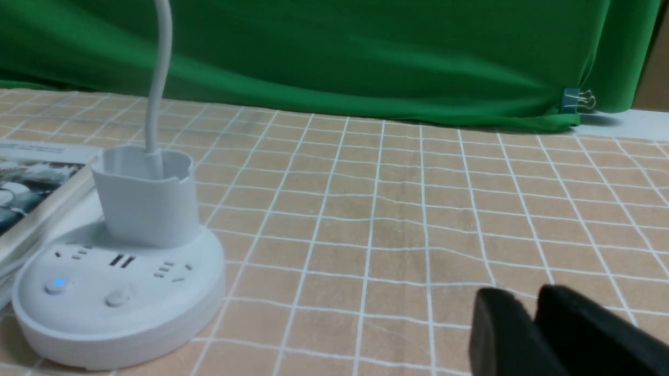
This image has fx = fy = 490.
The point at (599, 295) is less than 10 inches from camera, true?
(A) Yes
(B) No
(B) No
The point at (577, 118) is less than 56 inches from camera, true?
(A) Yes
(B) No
(A) Yes
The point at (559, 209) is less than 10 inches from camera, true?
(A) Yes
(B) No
(B) No
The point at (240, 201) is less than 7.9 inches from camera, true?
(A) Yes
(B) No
(B) No
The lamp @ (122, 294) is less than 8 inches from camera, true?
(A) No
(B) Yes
(A) No
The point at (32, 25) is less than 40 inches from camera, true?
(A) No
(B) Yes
(B) Yes
